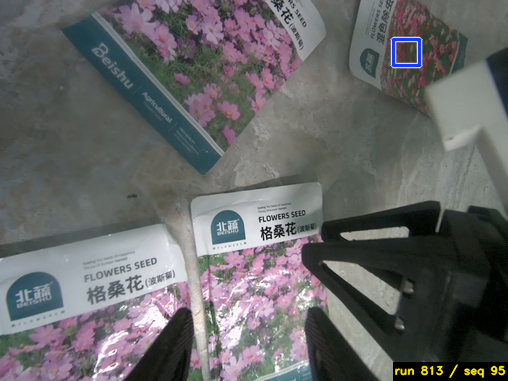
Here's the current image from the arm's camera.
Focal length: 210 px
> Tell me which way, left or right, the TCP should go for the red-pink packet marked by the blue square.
right
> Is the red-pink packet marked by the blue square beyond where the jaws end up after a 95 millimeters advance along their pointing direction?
yes
